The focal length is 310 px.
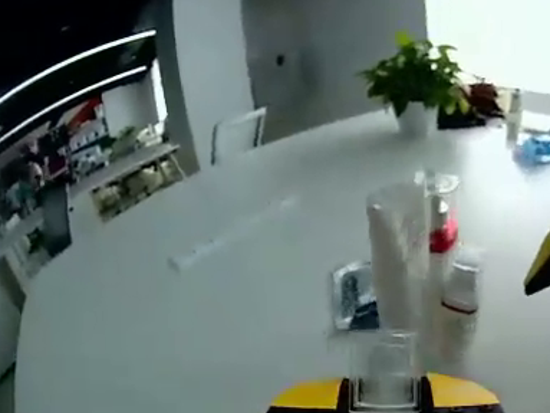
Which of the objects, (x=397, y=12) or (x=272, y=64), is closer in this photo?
(x=397, y=12)

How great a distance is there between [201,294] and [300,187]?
0.37 meters

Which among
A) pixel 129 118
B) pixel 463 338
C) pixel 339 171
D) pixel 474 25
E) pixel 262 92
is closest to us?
pixel 463 338

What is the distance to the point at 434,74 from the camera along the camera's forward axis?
813mm

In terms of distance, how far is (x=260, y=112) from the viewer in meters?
1.45

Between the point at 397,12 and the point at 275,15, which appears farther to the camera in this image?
the point at 275,15

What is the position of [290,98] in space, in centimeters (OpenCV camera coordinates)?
(10.7, -111.5, 305.1)

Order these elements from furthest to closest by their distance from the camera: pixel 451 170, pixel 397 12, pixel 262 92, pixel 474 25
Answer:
1. pixel 262 92
2. pixel 397 12
3. pixel 474 25
4. pixel 451 170

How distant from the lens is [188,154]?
2.78 meters

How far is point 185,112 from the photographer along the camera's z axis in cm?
252.9

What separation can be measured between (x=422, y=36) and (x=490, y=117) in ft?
4.21

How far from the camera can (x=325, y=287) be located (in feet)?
1.20

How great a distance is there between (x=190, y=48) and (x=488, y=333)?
108.97 inches

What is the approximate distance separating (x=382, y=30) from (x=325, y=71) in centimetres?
68.4

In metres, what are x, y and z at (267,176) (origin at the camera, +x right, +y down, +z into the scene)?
(-0.022, -0.084, 0.855)

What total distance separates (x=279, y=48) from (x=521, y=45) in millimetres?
2254

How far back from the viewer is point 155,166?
3.79 meters

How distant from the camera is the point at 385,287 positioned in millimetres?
158

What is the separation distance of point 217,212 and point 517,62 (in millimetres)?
2136

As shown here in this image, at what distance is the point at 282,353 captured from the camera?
29.0 centimetres

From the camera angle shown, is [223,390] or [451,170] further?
[451,170]

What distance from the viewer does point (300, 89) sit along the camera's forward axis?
2930 millimetres

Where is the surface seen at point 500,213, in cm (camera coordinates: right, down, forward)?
(36.7, 0.2, 40.3)
